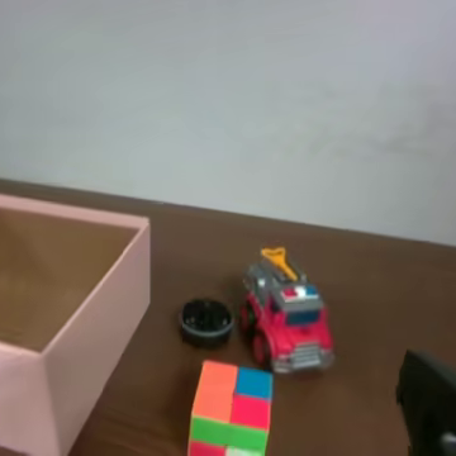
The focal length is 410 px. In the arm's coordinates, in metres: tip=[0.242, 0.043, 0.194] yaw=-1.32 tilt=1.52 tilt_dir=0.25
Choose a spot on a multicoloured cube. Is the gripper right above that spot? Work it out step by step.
Multicoloured cube: at (229, 426)
Going straight down, the gripper lands: below the picture
Gap right in the picture ≈ 0.037 m
Gap up in the picture ≈ 0.107 m
Picture right, in the arm's axes = (cos(yaw), sin(yaw)) = (cos(-1.32), sin(-1.32)) = (0.248, -0.969)
Picture up, in the arm's axes = (-sin(yaw), cos(yaw)) = (0.969, 0.248)
Move = gap right · picture right + gap up · picture up = 0.037 · (0.248, -0.969) + 0.107 · (0.969, 0.248) = (0.113, -0.009) m
Target = tip + move = (0.242, 0.043) + (0.113, -0.009) = (0.355, 0.034) m
Distance to move = √(0.113² + (-0.009)²) = 0.113 m
Lined up (within 0.02 m)? 0.113 ≥ 0.02, so no
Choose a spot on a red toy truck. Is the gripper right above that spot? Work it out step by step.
Red toy truck: at (283, 312)
Going straight down, the gripper lands: below the picture
Gap right in the picture ≈ 0.090 m
Gap up in the picture ≈ 0.207 m
Picture right, in the arm's axes = (cos(yaw), sin(yaw)) = (cos(-1.32), sin(-1.32)) = (0.248, -0.969)
Picture up, in the arm's axes = (-sin(yaw), cos(yaw)) = (0.969, 0.248)
Move = gap right · picture right + gap up · picture up = 0.090 · (0.248, -0.969) + 0.207 · (0.969, 0.248) = (0.223, -0.036) m
Target = tip + move = (0.242, 0.043) + (0.223, -0.036) = (0.465, 0.007) m
Distance to move = √(0.223² + (-0.036)²) = 0.226 m
Lined up (within 0.02 m)? 0.226 ≥ 0.02, so no
